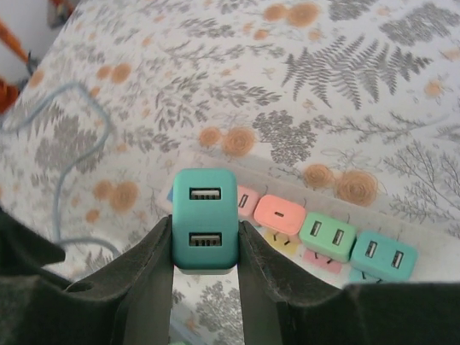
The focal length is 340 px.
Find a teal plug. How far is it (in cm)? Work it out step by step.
Location: (204, 221)
Endpoints: (205, 168), (205, 273)
Size in pixels = 273 - 168 = 105 px
True size ~ 4.2 cm
Distance = focal length * true size / size in pixels = 340 * 4.2 / 105 = 13.6 cm
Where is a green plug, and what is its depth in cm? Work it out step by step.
Location: (326, 236)
Endpoints: (301, 227), (352, 245)
Size in pixels = sqrt((352 - 301)**2 + (245 - 227)**2) = 54 px
True size ~ 4.0 cm
Distance = focal length * true size / size in pixels = 340 * 4.0 / 54 = 25.2 cm
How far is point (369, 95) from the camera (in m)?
0.368
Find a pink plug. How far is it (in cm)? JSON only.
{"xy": [280, 215], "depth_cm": 28.8}
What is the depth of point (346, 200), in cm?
34.0
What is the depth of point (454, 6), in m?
0.362
